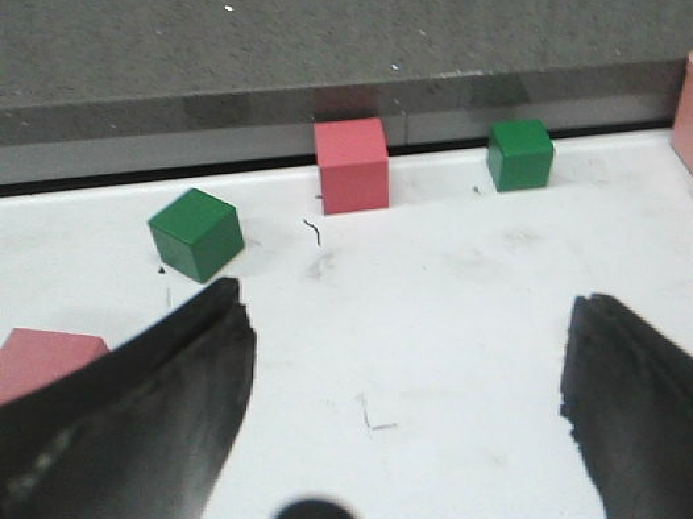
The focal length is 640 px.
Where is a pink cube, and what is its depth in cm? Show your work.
Location: (352, 158)
Endpoints: (348, 121), (358, 210)
Span in pixels = sqrt((358 - 348)^2 + (210 - 121)^2) = 90 px
True span ≈ 7.9 cm
Depth = focal length * true span / span in pixels = 640 * 7.9 / 90 = 56.2 cm
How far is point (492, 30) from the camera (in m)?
0.632
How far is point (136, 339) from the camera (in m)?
0.087
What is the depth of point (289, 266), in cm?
52.9
